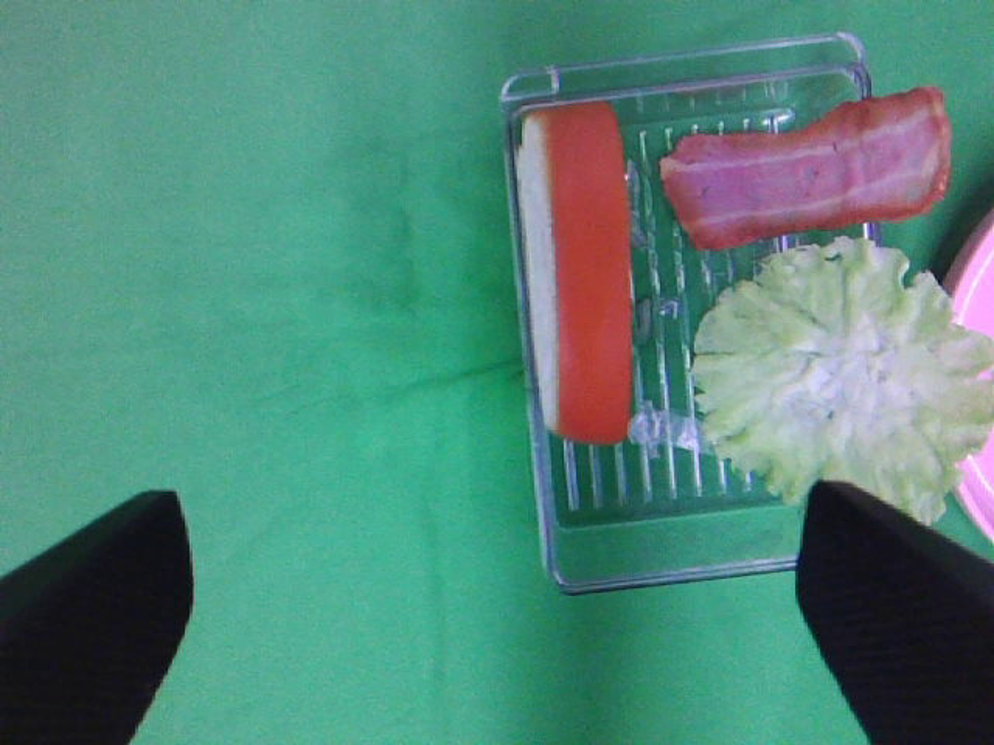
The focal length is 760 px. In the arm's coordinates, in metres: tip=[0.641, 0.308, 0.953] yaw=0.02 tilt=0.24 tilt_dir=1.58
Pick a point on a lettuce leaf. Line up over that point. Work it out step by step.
Lettuce leaf: pixel (836, 371)
Spot straight below the gripper: (483, 352)
Error right in the picture ≈ 0.138 m
Error up in the picture ≈ -0.001 m
Picture right, in the arm's axes = (cos(yaw), sin(yaw)) = (cos(0.02), sin(0.02)) = (1.000, 0.020)
Picture up, in the arm's axes = (-sin(yaw), cos(yaw)) = (-0.020, 1.000)
Move = error right × picture right + error up × picture up = 0.138 × (1.000, 0.020) + (-0.001) × (-0.020, 1.000) = (0.138, 0.002) m
New position = tip + move = (0.641, 0.308) + (0.138, 0.002) = (0.779, 0.310) m
Length of the move = √(0.138² + 0.002²) = 0.138 m
Lined up to begin with (within 0.02 m)? 0.138 ≥ 0.02, so no
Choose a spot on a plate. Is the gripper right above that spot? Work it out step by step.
Plate: pixel (971, 275)
Spot straight below the gripper: (483, 352)
Error right in the picture ≈ 0.193 m
Error up in the picture ≈ 0.038 m
Picture right, in the arm's axes = (cos(yaw), sin(yaw)) = (cos(0.02), sin(0.02)) = (1.000, 0.020)
Picture up, in the arm's axes = (-sin(yaw), cos(yaw)) = (-0.020, 1.000)
Move = error right × picture right + error up × picture up = 0.193 × (1.000, 0.020) + 0.038 × (-0.020, 1.000) = (0.192, 0.042) m
New position = tip + move = (0.641, 0.308) + (0.192, 0.042) = (0.833, 0.350) m
Length of the move = √(0.192² + 0.042²) = 0.197 m
Lined up (within 0.02 m)? 0.197 ≥ 0.02, so no
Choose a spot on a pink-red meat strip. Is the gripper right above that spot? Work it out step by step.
Pink-red meat strip: pixel (872, 162)
Spot straight below the gripper: (483, 352)
Error right in the picture ≈ 0.139 m
Error up in the picture ≈ 0.078 m
Picture right, in the arm's axes = (cos(yaw), sin(yaw)) = (cos(0.02), sin(0.02)) = (1.000, 0.020)
Picture up, in the arm's axes = (-sin(yaw), cos(yaw)) = (-0.020, 1.000)
Move = error right × picture right + error up × picture up = 0.139 × (1.000, 0.020) + 0.078 × (-0.020, 1.000) = (0.137, 0.081) m
New position = tip + move = (0.641, 0.308) + (0.137, 0.081) = (0.778, 0.389) m
Length of the move = √(0.137² + 0.081²) = 0.159 m
Lined up (within 0.02 m)? 0.159 ≥ 0.02, so no
